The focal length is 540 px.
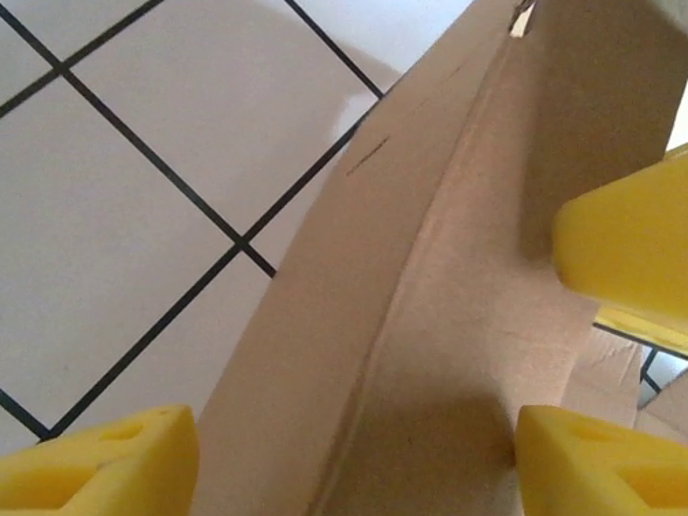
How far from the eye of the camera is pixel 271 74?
0.794 feet

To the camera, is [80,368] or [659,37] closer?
[659,37]

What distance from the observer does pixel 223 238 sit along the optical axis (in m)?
0.226

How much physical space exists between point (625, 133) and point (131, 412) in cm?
18.8

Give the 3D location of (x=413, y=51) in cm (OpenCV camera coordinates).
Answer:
(3.5, -10.5, 27.0)

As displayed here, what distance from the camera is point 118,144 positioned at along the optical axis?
0.216 meters

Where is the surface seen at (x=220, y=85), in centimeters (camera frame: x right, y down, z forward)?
(-5.4, -7.5, 23.3)

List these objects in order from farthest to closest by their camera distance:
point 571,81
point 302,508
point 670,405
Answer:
point 670,405
point 571,81
point 302,508

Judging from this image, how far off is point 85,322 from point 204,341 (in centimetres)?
4.5

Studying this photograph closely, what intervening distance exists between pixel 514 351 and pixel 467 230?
22 mm

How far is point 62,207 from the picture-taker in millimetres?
206

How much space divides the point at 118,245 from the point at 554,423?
178mm

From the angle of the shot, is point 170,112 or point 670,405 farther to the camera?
point 670,405

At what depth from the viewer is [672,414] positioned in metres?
0.294

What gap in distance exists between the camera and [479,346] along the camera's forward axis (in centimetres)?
8.9

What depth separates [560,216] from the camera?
0.096 meters

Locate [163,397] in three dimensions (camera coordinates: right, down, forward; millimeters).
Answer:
(-69, 54, 210)

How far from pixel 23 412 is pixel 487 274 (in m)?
0.179

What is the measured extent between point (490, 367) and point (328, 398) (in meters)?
0.027

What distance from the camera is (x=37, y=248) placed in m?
0.201

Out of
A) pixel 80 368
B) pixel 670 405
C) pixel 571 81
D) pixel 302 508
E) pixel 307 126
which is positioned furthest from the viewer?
pixel 670 405

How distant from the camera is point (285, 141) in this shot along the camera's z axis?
9.46 inches

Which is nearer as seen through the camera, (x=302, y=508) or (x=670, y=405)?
(x=302, y=508)
